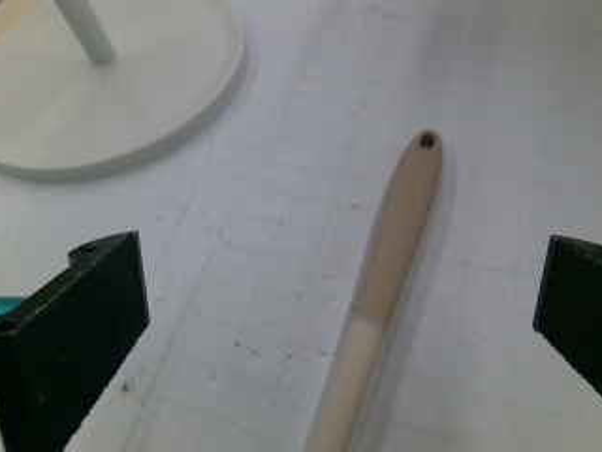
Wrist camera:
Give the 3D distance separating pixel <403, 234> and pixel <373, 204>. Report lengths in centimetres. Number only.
3.4
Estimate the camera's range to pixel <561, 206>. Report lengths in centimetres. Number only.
21.1
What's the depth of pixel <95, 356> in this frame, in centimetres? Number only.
6.7
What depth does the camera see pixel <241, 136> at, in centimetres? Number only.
25.7
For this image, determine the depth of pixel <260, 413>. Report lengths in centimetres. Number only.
17.2
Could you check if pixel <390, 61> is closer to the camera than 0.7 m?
Yes.
